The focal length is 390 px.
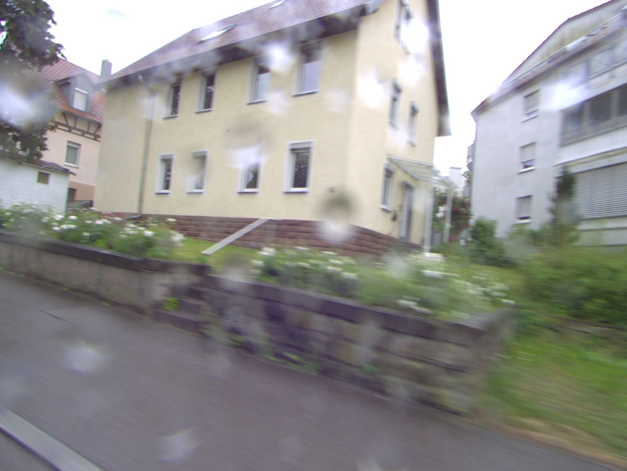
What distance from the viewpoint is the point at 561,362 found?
20.4 ft

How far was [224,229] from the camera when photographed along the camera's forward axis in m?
13.0

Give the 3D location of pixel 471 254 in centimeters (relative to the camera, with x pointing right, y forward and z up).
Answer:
(582, 1447, -67)

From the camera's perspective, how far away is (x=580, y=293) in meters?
7.68

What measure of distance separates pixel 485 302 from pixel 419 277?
1.52 m

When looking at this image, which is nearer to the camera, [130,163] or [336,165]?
[336,165]

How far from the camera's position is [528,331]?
7513mm

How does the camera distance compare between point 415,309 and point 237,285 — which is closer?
point 415,309

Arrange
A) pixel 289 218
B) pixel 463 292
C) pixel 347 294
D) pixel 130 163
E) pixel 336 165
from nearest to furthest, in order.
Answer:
1. pixel 463 292
2. pixel 347 294
3. pixel 336 165
4. pixel 289 218
5. pixel 130 163

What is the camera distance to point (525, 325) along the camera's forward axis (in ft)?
25.4

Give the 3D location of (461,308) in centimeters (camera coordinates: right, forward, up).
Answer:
(168, 443, -79)

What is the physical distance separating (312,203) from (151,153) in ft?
26.7

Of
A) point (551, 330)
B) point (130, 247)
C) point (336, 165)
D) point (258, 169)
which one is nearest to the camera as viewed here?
point (130, 247)

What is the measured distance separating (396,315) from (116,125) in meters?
16.5

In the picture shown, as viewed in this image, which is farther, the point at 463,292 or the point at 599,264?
the point at 599,264

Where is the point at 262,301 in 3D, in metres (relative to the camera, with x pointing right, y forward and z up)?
(-0.63, 4.76, -0.79)

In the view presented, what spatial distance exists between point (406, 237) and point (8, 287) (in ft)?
41.9

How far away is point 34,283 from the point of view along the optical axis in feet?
23.3

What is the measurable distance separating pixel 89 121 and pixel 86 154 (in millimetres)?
1965

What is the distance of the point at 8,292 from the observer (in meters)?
6.34

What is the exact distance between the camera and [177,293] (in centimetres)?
602

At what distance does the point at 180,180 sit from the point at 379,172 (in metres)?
7.32

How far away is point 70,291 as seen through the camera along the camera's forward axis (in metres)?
6.77
